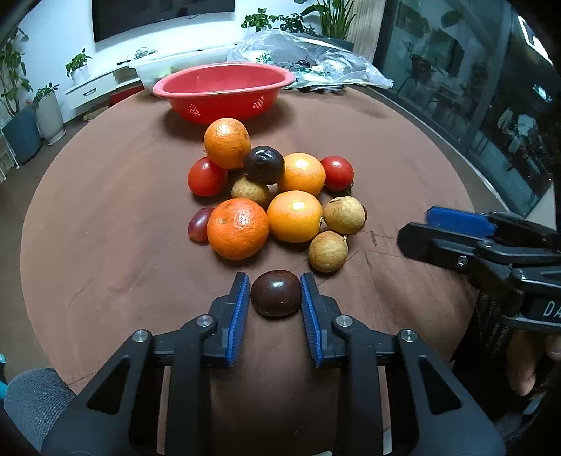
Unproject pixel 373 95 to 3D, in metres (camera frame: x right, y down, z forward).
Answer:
(1.135, -1.474, 1.956)

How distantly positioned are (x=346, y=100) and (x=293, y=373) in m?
0.442

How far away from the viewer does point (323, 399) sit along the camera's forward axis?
3.46 inches

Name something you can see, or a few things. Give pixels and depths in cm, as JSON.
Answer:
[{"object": "dark plum-like fruit", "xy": [264, 165], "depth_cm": 13.7}, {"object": "lighter orange", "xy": [295, 216], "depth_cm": 12.9}, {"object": "dark brown round fruit", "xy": [276, 293], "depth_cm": 10.7}, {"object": "brown tablecloth", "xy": [105, 218], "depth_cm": 14.9}, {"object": "white tub", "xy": [168, 67], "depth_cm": 27.4}, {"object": "small purple-red fruit", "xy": [199, 223], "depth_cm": 14.0}]

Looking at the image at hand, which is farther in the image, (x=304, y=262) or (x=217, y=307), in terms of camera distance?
(x=304, y=262)

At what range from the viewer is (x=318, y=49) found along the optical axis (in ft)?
1.186

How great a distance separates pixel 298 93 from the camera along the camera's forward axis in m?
0.351

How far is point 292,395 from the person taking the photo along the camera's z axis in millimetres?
90

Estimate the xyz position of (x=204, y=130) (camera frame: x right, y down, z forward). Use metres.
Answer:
(-0.085, -0.116, 0.239)

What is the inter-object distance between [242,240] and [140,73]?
1.370ft

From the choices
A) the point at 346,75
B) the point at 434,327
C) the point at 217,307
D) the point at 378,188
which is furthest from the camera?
the point at 346,75

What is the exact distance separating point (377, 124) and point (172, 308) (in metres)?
0.373

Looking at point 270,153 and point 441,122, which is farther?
point 441,122

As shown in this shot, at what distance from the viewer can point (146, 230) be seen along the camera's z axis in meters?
0.147

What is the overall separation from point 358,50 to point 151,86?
257.6cm

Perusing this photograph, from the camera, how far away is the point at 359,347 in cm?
6.1

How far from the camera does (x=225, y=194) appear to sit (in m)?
0.174

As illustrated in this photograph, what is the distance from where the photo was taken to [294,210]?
0.130 metres
